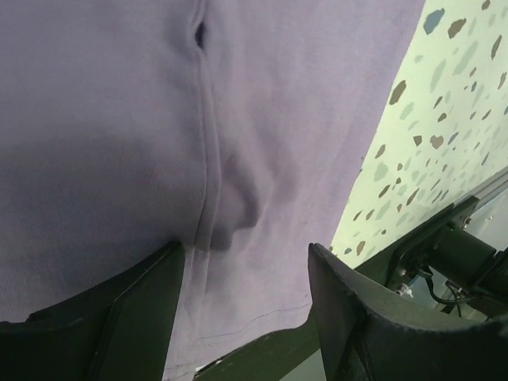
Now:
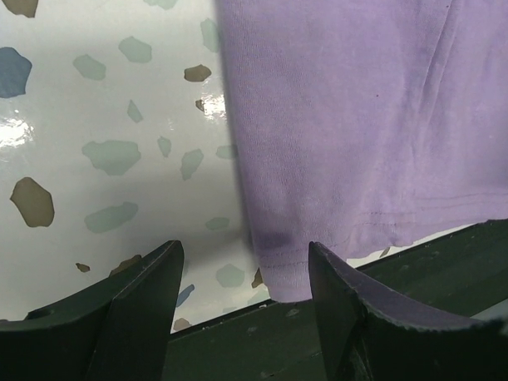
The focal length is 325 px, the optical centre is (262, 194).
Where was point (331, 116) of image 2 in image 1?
hidden
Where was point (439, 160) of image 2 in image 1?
[287, 271]
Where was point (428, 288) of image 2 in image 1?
[291, 340]
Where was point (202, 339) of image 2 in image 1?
out of view
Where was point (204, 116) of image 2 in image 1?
hidden
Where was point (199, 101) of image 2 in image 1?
hidden
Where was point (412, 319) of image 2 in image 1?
on the gripper
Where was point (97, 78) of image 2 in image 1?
out of view
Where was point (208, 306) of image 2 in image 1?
out of view
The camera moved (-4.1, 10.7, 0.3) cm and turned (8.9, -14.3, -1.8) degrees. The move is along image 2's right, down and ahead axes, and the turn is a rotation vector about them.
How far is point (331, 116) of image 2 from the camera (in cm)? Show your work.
Same point in image 1: hidden, so can't triangulate
Depth ≈ 15.3 cm
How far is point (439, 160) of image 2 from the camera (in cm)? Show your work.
Same point in image 1: (287, 271)
Lens distortion: small
With the camera's turn undone = (287, 271) rotated by (-8.9, 14.3, 1.8) degrees = (372, 335)
Disparity in y = 335 - 160 = 175 px
Pixels from centre = 335 - 194 = 141 px
Depth = (focal length * move down - pixels from centre * move ahead) / disparity = (325 * 10.7 - 141 * 0.3) / 175 = (3477.5 - 42.3) / 175 = 3435.2 / 175 = 19.6 cm
